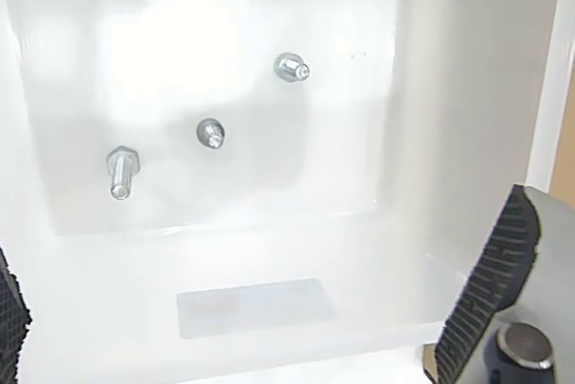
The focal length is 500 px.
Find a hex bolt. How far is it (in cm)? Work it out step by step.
Pixel: (124, 165)
Edge pixels: (121, 146), (128, 197)
Size in the image = √((128 − 121)² + (197 − 146)²) = 51 px
Real size ≈ 2.4 cm
Distance from the camera = focal length × real size / size in the image = 500 × 2.4 / 51 = 23.5 cm
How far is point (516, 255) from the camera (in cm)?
9.7
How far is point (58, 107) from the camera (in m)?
0.217
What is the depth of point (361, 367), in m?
0.308
